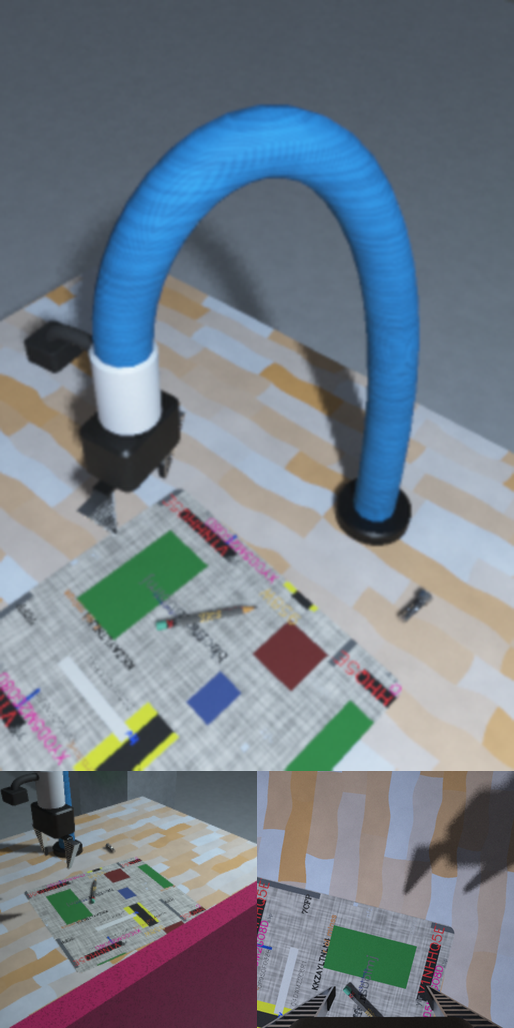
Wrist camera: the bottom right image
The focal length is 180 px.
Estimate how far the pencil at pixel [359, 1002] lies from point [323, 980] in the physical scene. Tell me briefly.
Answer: approx 6.3 cm
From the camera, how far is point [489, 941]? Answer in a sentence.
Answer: I'd estimate 28.7 cm.
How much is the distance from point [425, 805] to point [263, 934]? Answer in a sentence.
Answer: The distance is about 31.5 cm.
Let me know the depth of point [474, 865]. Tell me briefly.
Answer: Maybe 28.9 cm.
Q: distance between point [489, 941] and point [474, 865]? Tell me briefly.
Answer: 11.7 cm or so.
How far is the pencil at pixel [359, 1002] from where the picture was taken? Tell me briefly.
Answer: 26.5 cm from the camera.
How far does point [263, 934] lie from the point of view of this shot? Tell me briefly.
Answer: About 26.9 cm from the camera.
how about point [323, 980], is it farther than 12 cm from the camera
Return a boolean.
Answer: true
